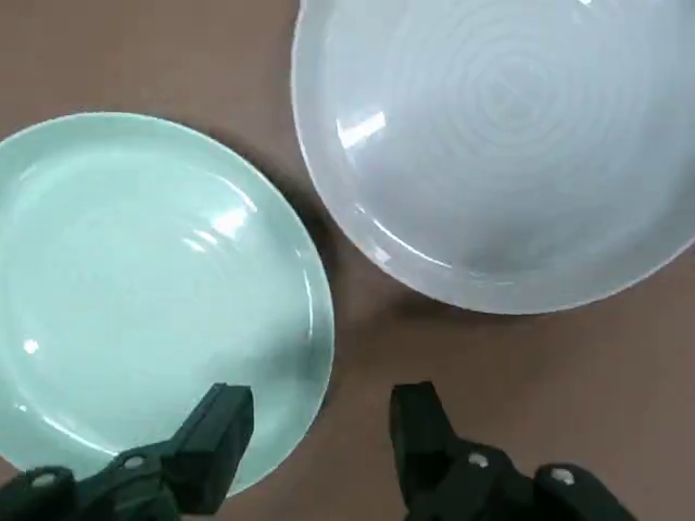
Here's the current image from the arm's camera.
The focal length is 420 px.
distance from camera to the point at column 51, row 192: 0.19 meters
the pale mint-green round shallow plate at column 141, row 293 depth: 0.20 meters
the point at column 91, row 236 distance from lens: 0.20 meters
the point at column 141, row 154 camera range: 0.19 meters
